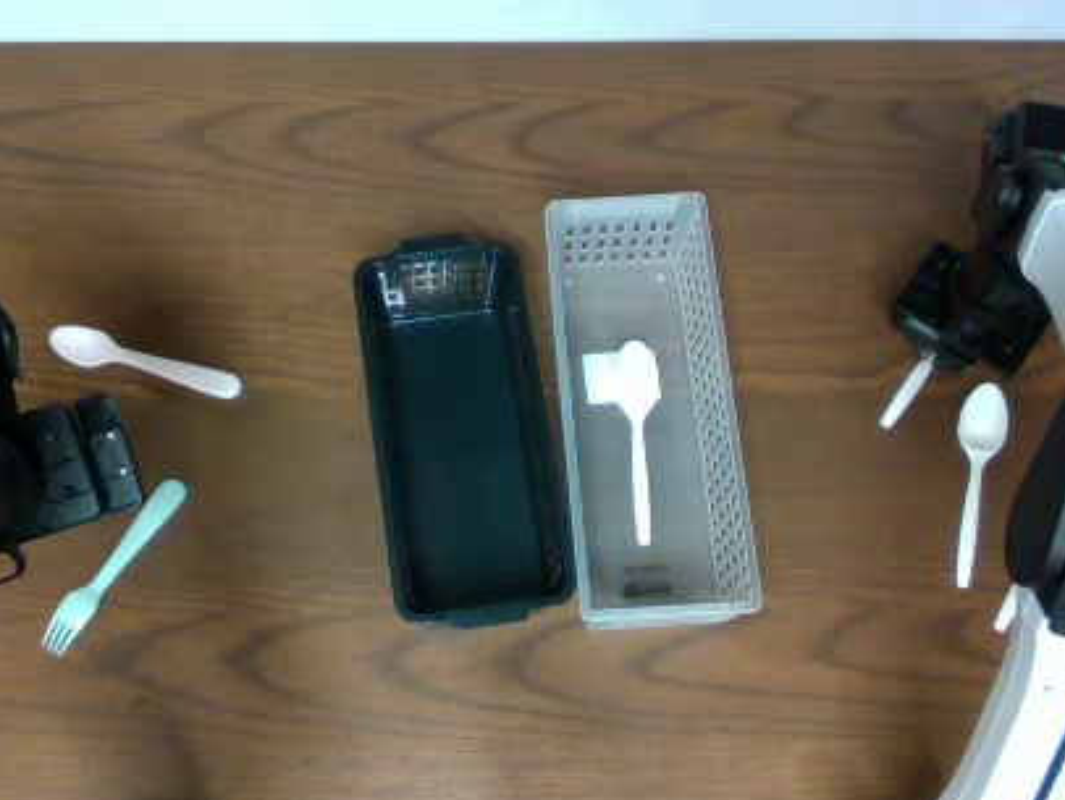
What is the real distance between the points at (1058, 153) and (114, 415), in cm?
62.2
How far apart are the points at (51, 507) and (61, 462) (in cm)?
2.5
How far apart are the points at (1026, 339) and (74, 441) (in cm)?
67.2
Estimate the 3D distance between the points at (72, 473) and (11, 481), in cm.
5.6
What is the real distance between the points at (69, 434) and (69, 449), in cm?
0.8
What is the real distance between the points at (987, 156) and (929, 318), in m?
0.12
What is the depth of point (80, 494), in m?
0.64
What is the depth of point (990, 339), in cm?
87.1
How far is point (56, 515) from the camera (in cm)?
64.0
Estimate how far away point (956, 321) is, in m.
0.86
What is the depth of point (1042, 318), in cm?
88.3
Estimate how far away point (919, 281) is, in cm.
89.7
